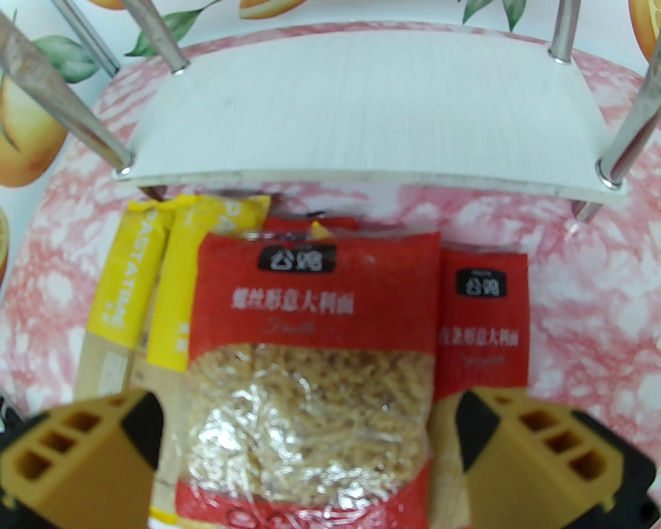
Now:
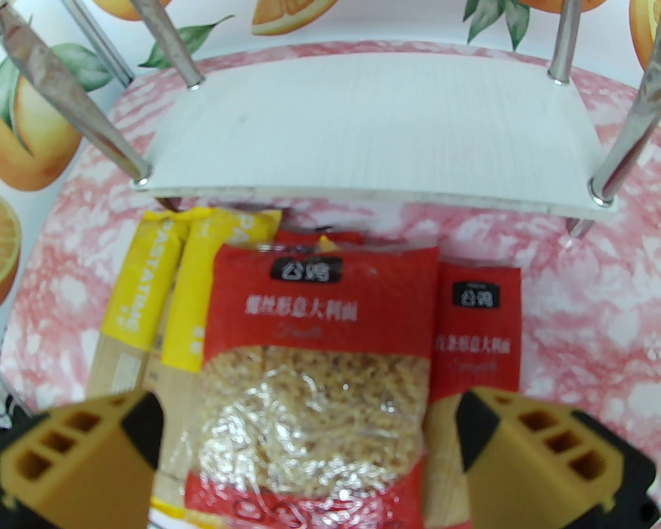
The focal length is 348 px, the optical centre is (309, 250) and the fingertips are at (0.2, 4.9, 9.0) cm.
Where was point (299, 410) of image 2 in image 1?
[293, 413]
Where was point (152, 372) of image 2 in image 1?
[138, 372]
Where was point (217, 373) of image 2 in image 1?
[203, 373]
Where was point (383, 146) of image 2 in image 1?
[378, 125]
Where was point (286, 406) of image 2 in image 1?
[279, 409]
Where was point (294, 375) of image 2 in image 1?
[286, 375]
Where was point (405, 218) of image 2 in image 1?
[403, 202]
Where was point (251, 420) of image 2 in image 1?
[240, 425]
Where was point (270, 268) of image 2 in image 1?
[258, 258]
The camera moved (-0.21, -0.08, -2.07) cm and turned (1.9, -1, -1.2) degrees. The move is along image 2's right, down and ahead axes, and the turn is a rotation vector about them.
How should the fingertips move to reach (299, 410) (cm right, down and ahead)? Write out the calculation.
Same point in image 1: (293, 413)
Lens distortion: small
With the camera's turn undone = (293, 413) rotated by (-1.9, 1, 1.2) degrees = (295, 427)
Disparity in y = 427 - 410 = 17 px
Pixels from centre = 427 - 250 = 177 px
Depth = (focal length * move down - pixels from centre * move ahead) / disparity = (348 * (-0.08) - 177 * (-2.07)) / 17 = (-27.84 - (-366.39)) / 17 = 338.55 / 17 = 19.9 cm
Right of the camera ~ -0.6 cm
Down from the camera ~ 10.0 cm
Offset = (right, down, depth) - fingertips = (-0.6, 10.0, 19.9) - (0.2, 4.9, 9.0) = (-0.8, 5.1, 10.9) cm
Would closing now pinch that exact spot? no
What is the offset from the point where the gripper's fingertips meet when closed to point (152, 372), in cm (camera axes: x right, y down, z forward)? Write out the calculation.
Same point in image 1: (138, 372)
Lens distortion: too large to triangulate
Depth by eye ~ 28.4 cm
Right of the camera ~ -14.8 cm
Down from the camera ~ 11.5 cm
Offset = (right, down, depth) - fingertips = (-14.8, 11.5, 28.4) - (0.2, 4.9, 9.0) = (-15.0, 6.6, 19.4) cm
Would closing now pinch that exact spot? no
